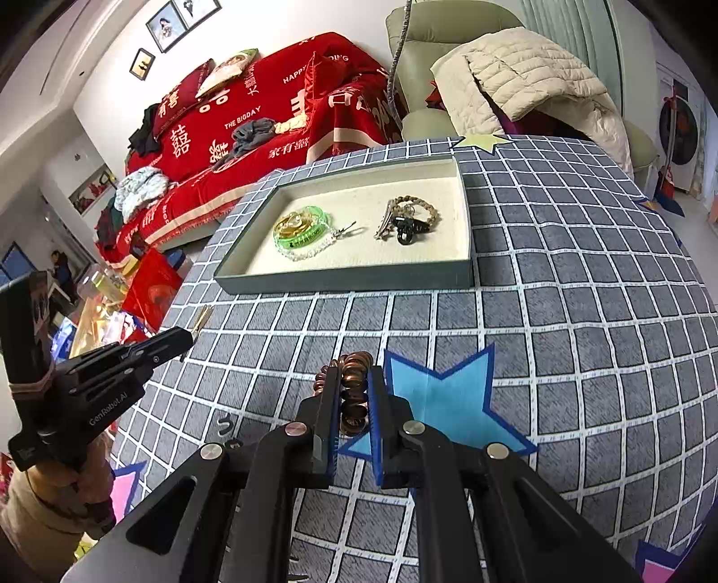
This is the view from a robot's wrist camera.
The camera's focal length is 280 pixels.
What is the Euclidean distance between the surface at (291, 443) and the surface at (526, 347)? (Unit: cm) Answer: 18.6 centimetres
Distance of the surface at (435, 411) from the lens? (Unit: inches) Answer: 6.9 inches
